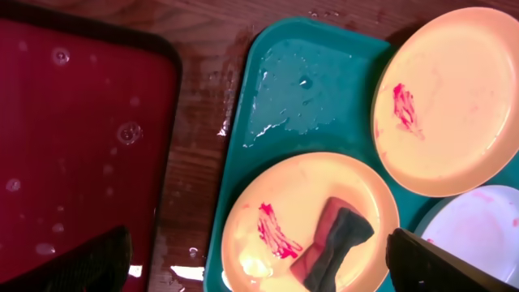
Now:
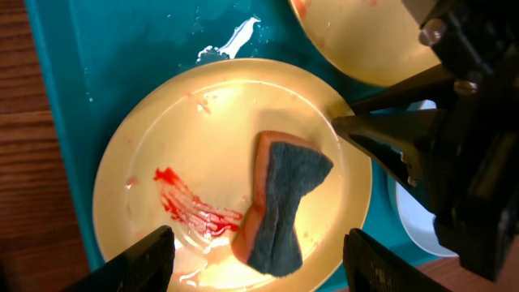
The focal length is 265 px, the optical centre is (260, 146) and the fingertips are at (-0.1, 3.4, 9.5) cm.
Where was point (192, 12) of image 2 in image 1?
[313, 116]
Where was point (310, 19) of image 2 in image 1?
[381, 139]
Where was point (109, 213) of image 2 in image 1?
[228, 222]
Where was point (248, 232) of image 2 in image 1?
[308, 261]
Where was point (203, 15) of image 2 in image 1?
[319, 120]
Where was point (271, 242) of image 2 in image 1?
[323, 272]
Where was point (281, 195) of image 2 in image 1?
[338, 242]
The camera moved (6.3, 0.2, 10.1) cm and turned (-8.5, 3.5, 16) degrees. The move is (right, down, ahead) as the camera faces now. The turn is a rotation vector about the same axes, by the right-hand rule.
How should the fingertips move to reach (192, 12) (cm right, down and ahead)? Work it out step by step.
Same point in image 1: (313, 116)
Lens distortion: small
With the camera's turn undone = (313, 116) rotated by (8.5, -3.5, -16) degrees = (282, 64)
Shift in x = 282 − 192 = 90 px
Pixels from centre = 282 − 260 = 22 px
Depth = (focal length × move right − pixels from centre × move ahead) ÷ shift = (265 × 6.3 − 22 × 10.1) ÷ 90 = (1669.5 − 222.2) ÷ 90 = 1447.3 ÷ 90 = 16.1 cm
Right of the camera = (x − centre x) × depth ÷ focal length = (192 − 260) × 16.1 ÷ 265 = -4.1 cm
Down from the camera = (y − centre y) × depth ÷ focal length = (12 − 146) × 16.1 ÷ 265 = -8.1 cm
Offset = (right, down, depth) − fingertips = (-4.1, -8.1, 16.1) − (-0.1, 3.4, 9.5) = (-4.0, -11.5, 6.6) cm
Between the fingers? no
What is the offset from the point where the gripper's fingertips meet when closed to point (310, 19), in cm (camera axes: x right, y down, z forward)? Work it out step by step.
Same point in image 1: (381, 139)
Lens distortion: small
With the camera's turn undone = (381, 139) rotated by (8.5, -3.5, -16) degrees = (353, 69)
Shift in y = 69 − 19 = 50 px
Pixels from centre = 69 − 146 = -77 px
Depth = (focal length × move down − pixels from centre × move ahead) ÷ shift = (265 × 0.2 − (-77) × 10.1) ÷ 50 = (53 − (-777.7)) ÷ 50 = 830.7 ÷ 50 = 16.6 cm
Right of the camera = (x − centre x) × depth ÷ focal length = (310 − 260) × 16.6 ÷ 265 = 3.1 cm
Down from the camera = (y − centre y) × depth ÷ focal length = (19 − 146) × 16.6 ÷ 265 = -8.0 cm
Offset = (right, down, depth) − fingertips = (3.1, -8.0, 16.6) − (-0.1, 3.4, 9.5) = (3.2, -11.4, 7.1) cm
Between the fingers? no
